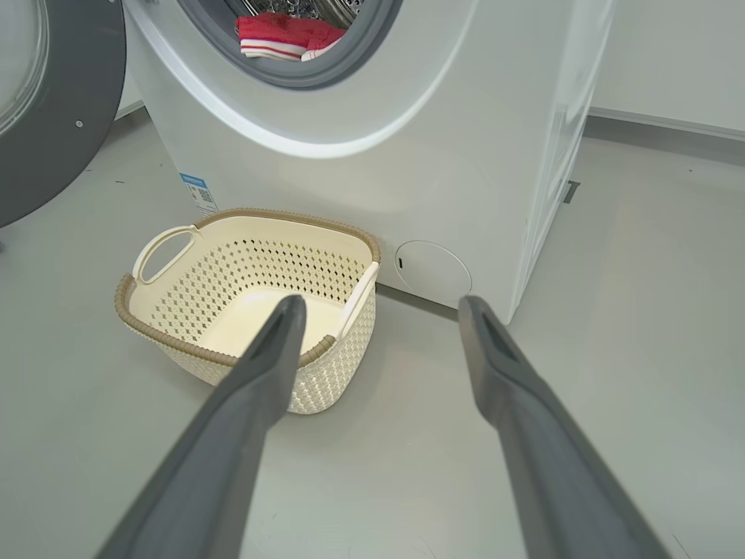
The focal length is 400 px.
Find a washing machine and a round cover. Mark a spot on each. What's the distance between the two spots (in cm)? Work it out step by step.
Washing machine: pixel (414, 168), depth ≈ 43.0 cm
Round cover: pixel (431, 272), depth ≈ 53.1 cm
Offset in the image plane ≈ 11.1 cm
Depth offset = 53.1 − 43.0 = 10.1 cm
Total distance = √(offset in the image plane² + depth offset²) = √(11.1² + 10.1²) = 15.0 cm
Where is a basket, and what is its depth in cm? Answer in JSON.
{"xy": [335, 368], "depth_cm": 42.4}
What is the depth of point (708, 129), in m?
0.764
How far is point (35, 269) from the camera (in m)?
0.772
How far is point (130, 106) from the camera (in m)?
1.139
